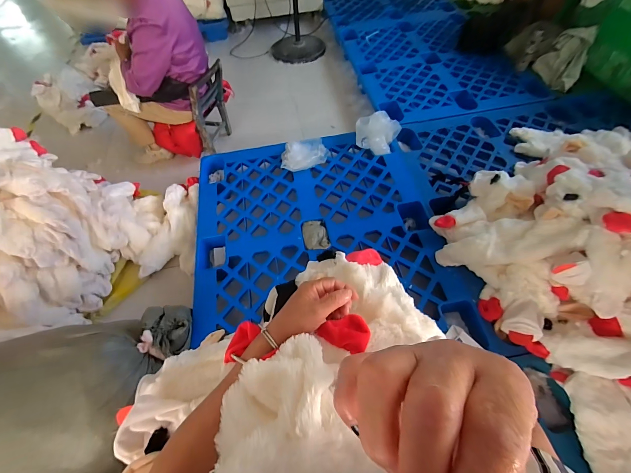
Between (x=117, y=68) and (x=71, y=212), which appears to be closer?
(x=71, y=212)

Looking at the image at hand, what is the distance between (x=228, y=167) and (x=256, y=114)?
808 mm

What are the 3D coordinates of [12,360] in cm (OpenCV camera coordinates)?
(-82.3, 33.6, 80.0)

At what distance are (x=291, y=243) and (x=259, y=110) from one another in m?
1.33

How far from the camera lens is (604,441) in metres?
0.74

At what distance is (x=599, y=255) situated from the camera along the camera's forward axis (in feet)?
2.79

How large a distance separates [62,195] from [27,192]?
98 mm

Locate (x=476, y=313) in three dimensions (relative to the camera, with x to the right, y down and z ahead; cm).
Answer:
(54.6, 26.3, 99.9)

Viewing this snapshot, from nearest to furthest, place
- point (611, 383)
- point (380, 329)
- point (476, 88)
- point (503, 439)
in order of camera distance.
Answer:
1. point (503, 439)
2. point (380, 329)
3. point (611, 383)
4. point (476, 88)

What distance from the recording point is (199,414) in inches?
14.70

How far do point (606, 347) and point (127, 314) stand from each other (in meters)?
1.59

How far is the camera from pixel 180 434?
0.36 metres

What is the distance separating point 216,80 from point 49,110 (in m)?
1.22

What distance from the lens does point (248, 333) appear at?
45.5cm

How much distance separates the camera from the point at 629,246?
82.4 centimetres

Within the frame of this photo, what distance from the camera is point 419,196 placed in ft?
4.25

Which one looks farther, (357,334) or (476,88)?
(476,88)

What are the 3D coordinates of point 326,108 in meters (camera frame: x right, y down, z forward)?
(0.073, -0.848, 1.953)

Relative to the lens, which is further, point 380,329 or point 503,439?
point 380,329

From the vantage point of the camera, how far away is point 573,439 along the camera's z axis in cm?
79.3

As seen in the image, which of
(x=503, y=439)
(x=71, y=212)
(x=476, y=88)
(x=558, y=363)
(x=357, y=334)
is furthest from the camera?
(x=476, y=88)

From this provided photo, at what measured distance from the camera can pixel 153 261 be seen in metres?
1.26

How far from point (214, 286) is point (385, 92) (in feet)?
5.05
